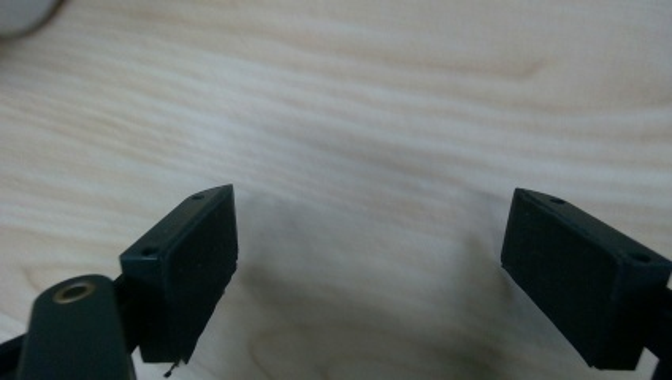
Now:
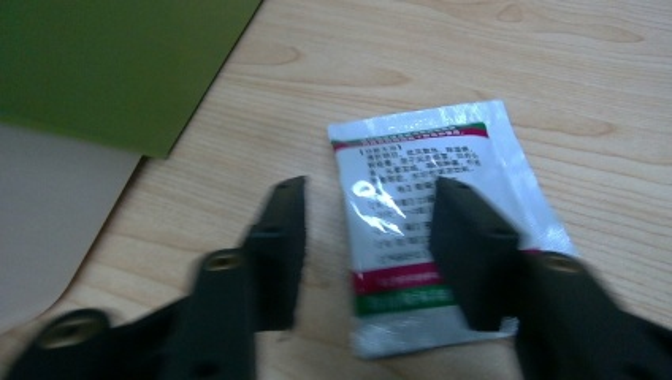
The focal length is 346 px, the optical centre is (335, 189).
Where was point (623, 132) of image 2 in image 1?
out of view
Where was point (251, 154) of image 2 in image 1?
out of view
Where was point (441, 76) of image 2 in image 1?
out of view
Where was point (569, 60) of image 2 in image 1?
out of view
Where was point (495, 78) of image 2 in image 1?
out of view
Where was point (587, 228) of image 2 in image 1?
out of view
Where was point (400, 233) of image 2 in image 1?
out of view
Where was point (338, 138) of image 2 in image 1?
out of view
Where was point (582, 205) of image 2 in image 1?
out of view
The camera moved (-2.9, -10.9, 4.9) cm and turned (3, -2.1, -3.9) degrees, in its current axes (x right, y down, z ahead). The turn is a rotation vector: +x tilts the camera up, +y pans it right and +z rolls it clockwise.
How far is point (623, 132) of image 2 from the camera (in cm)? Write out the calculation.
Match in image 1: out of view, so can't triangulate
Depth by eye ≈ 13.4 cm
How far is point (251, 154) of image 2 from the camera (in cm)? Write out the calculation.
Match in image 1: out of view, so can't triangulate
Depth by eye ≈ 13.5 cm
